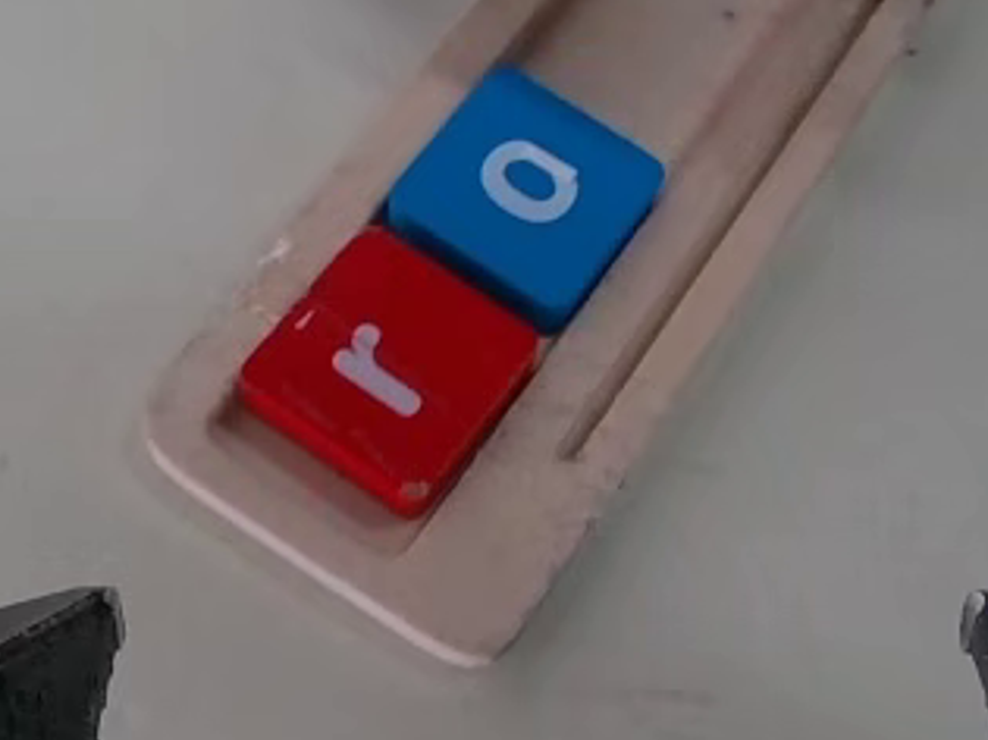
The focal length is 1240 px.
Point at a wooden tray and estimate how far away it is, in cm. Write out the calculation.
Pixel: (679, 4)
Endpoints: (412, 83), (738, 302)
Size in pixels = sqrt((738 - 412)^2 + (302 - 83)^2) = 393 px
Actual size: about 5.9 cm
Depth = focal length * actual size / size in pixels = 1240 * 5.9 / 393 = 18.6 cm
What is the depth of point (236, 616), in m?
0.162
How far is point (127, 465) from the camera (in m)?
0.167
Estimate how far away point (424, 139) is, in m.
0.185
